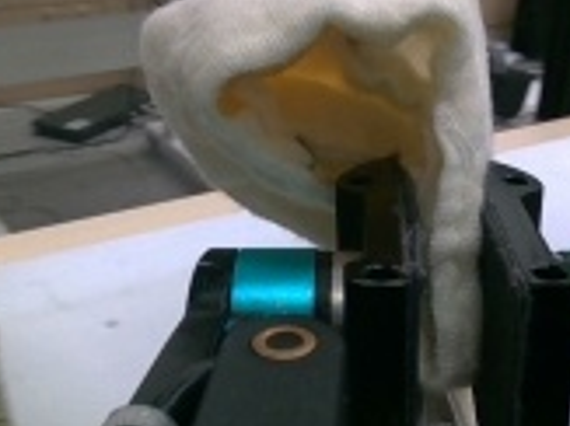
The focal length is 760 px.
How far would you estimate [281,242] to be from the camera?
519 mm

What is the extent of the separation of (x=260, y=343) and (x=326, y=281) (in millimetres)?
15

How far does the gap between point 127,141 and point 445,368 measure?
2.376 meters

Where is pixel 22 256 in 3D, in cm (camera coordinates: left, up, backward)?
(16.6, -2.8, -50.5)

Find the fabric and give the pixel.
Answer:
[358, 33]

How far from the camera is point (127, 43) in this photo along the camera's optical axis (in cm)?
206.3

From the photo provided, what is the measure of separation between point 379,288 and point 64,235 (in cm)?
48.9

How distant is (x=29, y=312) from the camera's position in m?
0.449

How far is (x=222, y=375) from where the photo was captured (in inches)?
2.64

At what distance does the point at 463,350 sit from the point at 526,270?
18 millimetres

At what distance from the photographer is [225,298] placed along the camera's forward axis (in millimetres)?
85

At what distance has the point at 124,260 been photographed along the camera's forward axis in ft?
1.640

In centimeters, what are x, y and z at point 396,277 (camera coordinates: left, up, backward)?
(-1.2, -0.7, -8.0)

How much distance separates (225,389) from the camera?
65mm

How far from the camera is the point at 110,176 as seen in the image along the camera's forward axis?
218.4 centimetres
